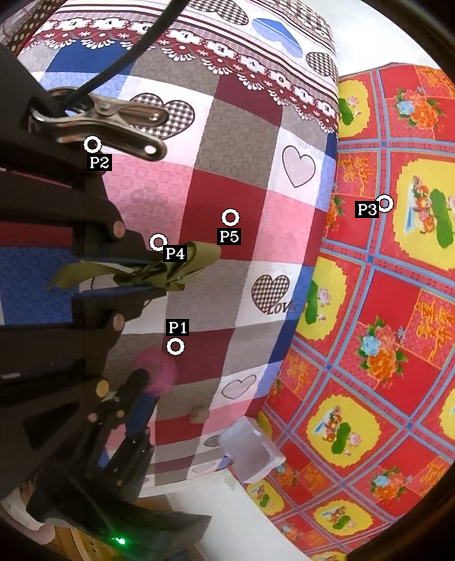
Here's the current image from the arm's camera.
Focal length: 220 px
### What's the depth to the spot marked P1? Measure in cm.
Approx. 20.3 centimeters

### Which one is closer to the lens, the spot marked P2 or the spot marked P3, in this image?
The spot marked P2

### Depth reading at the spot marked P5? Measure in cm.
Approx. 19.1 centimeters

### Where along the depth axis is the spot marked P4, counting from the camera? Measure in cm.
Approx. 16.8 centimeters

